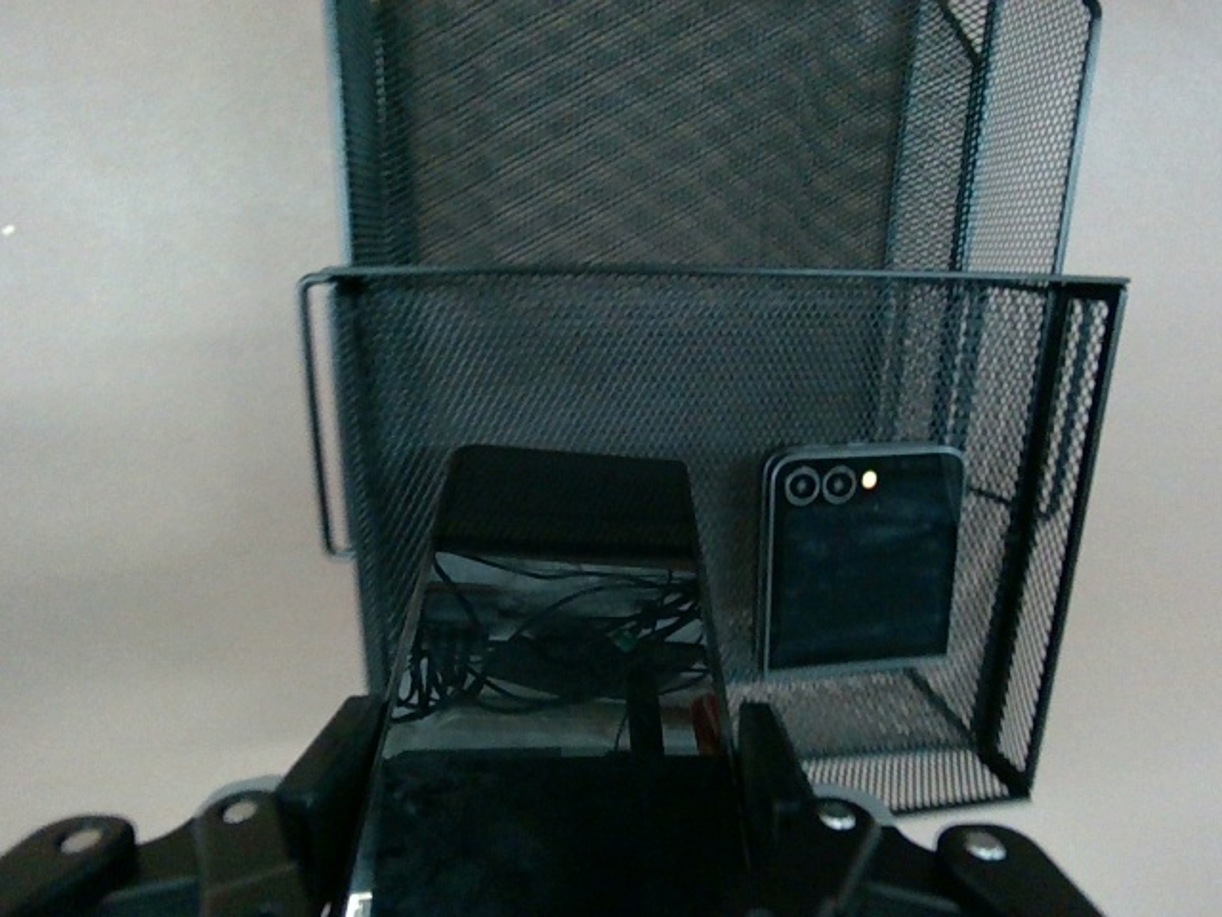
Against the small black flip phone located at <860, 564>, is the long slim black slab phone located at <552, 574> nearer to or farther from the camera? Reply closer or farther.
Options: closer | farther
closer
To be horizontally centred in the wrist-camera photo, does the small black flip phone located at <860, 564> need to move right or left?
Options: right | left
left
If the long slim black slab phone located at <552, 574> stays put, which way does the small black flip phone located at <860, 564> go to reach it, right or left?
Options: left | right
left
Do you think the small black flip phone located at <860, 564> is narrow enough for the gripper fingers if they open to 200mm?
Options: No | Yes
Yes
